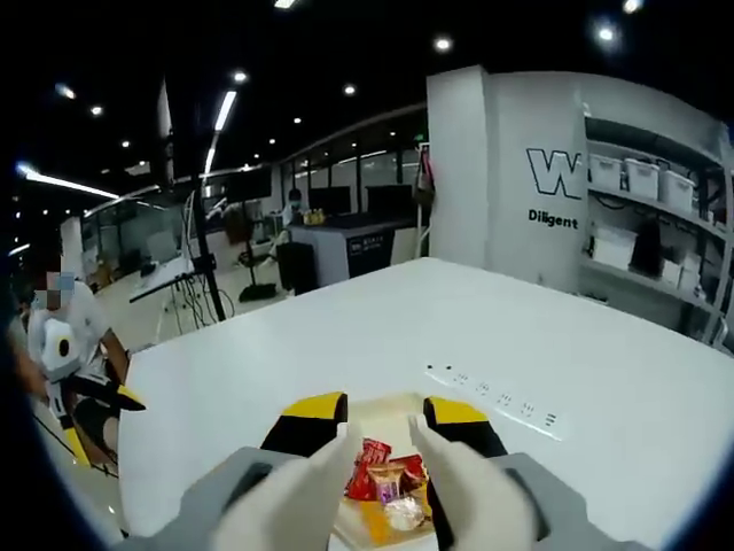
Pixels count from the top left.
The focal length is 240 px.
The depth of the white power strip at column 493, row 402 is 0.31 m.
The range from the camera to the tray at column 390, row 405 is 0.31 m.
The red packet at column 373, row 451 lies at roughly 0.23 m from the camera.
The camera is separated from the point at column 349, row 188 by 2.87 m.
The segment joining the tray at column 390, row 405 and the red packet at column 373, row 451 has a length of 0.09 m.
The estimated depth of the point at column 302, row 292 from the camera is 2.64 m.
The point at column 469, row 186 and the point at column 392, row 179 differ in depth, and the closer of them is the point at column 469, row 186.
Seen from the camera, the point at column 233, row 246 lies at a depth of 4.01 m.
